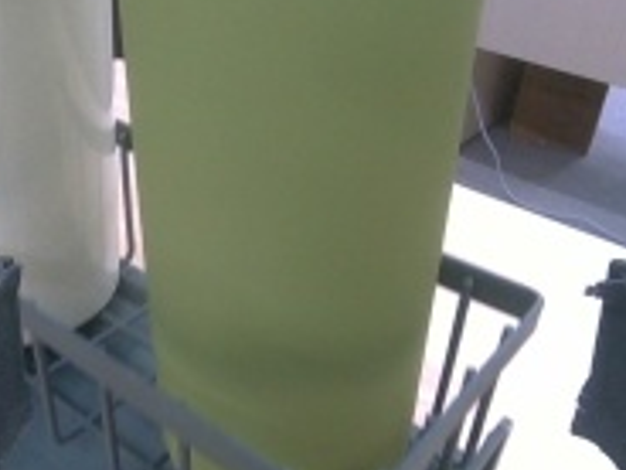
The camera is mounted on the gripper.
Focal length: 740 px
Q: I need to know which is nearer the camera, the spot at [307, 468] or the spot at [416, 49].
A: The spot at [416, 49]
Q: Which is the far one, the spot at [185, 468] or the spot at [205, 161]?
A: The spot at [185, 468]
Q: What's the depth to the spot at [239, 233]? Report lengths in metres. A rough figure will do.
A: Approx. 0.14 meters
